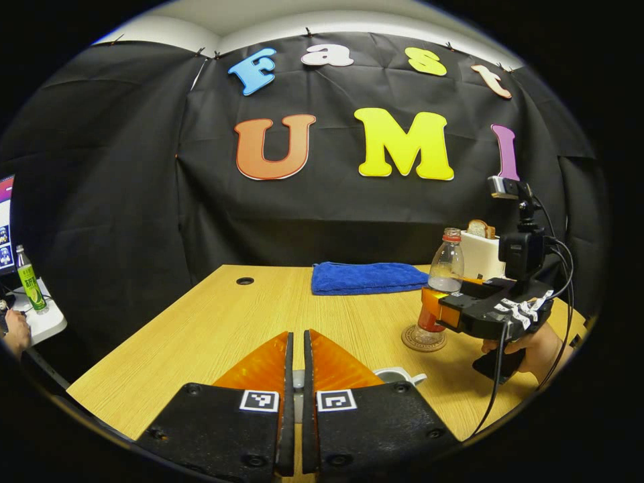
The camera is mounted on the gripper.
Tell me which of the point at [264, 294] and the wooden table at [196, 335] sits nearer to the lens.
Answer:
the wooden table at [196, 335]
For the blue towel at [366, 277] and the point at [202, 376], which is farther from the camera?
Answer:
the blue towel at [366, 277]
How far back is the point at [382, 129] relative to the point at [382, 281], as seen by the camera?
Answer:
9.0 centimeters
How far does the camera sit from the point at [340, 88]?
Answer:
62.1 centimeters
